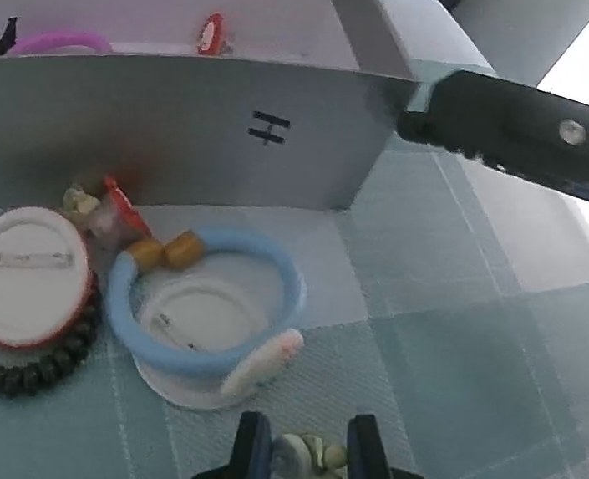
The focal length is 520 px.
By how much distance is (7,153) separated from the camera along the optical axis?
5.36 inches

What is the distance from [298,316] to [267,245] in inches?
1.02

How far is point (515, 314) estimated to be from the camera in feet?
0.616

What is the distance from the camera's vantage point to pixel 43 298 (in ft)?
0.413

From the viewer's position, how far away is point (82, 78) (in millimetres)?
122

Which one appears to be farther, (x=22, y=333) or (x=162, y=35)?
(x=162, y=35)

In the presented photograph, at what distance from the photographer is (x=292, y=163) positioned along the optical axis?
16.7 centimetres

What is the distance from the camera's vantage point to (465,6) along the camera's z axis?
0.469 metres

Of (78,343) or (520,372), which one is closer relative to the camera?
(78,343)

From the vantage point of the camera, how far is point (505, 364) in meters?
0.174

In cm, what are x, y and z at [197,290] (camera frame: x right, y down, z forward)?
(-3.0, 1.6, 15.8)

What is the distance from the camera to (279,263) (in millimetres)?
169

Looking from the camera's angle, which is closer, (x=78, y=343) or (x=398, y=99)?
(x=78, y=343)

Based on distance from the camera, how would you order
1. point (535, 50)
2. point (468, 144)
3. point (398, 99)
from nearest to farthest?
point (468, 144) < point (398, 99) < point (535, 50)

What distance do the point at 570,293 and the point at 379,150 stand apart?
113 millimetres

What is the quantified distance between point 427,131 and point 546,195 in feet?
0.459

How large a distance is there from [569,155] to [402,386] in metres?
0.092

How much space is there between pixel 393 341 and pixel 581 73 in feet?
1.136

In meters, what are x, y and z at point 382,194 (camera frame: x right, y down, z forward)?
(0.035, -0.018, 0.203)

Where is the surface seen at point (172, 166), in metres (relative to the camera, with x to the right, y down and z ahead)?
(-0.038, -0.023, 0.158)

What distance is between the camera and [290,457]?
4.63 inches

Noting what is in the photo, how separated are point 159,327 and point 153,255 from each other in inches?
0.85

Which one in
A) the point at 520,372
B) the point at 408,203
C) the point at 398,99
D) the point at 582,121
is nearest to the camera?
the point at 582,121
